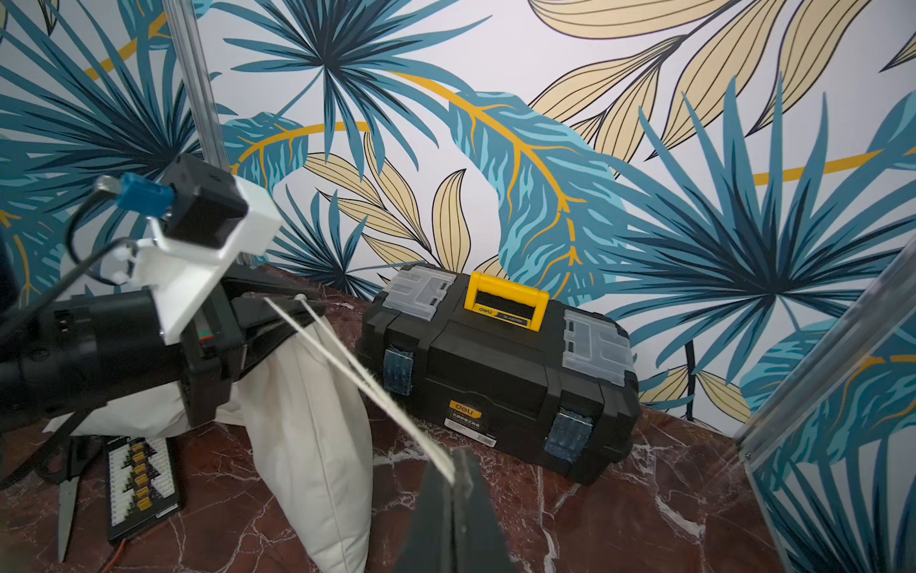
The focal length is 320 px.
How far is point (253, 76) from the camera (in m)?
0.634
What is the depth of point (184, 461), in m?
0.454
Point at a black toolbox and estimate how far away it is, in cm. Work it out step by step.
Location: (539, 392)
Edge pixels: (367, 311), (637, 417)
Span in pixels = sqrt((637 - 367)^2 + (417 - 311)^2) = 290 px
Real span: about 39.2 cm
Distance from the camera = focal length * real span / span in pixels = 320 * 39.2 / 290 = 43.3 cm
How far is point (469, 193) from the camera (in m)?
0.599
